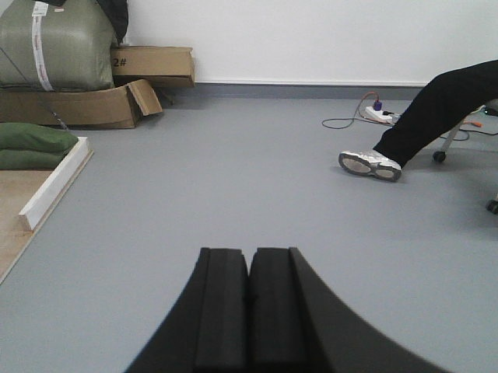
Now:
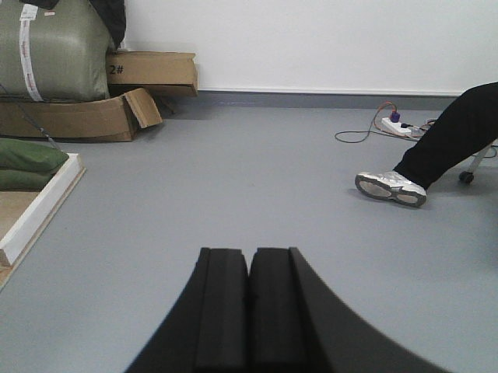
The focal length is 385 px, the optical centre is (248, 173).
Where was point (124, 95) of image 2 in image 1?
[127, 85]
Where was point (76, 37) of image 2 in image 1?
[83, 32]
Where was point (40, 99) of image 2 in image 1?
[51, 88]
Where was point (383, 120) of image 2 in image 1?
[366, 108]
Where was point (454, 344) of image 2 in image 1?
[418, 287]
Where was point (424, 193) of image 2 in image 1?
[399, 168]
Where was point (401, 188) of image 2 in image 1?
[379, 163]
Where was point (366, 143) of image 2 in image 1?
[351, 129]
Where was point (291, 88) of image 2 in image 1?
[282, 80]
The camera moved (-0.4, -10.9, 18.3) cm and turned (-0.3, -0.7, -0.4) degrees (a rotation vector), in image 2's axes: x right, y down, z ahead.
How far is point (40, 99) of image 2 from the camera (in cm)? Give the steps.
In image 1: (51, 88)
Lens distortion: small
Corrected for the turn = (51, 88) rotated by (0.3, 0.7, 0.4) degrees = (57, 85)
Disparity in x = 57 − 40 = 17 px
Pixels from centre = 57 − 248 = -191 px
Depth = (focal length × move right − pixels from centre × move ahead) / disparity = (385 × (-0.4) − (-191) × 18.3) / 17 = (-154 − (-3495.3)) / 17 = 3341.3 / 17 = 196.5 cm
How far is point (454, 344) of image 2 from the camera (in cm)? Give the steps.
In image 1: (418, 287)
Lens distortion: small
Corrected for the turn = (418, 287) rotated by (0.3, 0.7, 0.4) degrees = (423, 287)
Disparity in y = 287 − 344 = -57 px
Pixels from centre = 287 − 173 = 114 px
Depth = (focal length × move down − pixels from centre × move ahead) / disparity = (385 × (-10.9) − 114 × 18.3) / (-57) = (-4196.5 − 2086.2) / (-57) = -6282.7 / (-57) = 110.2 cm
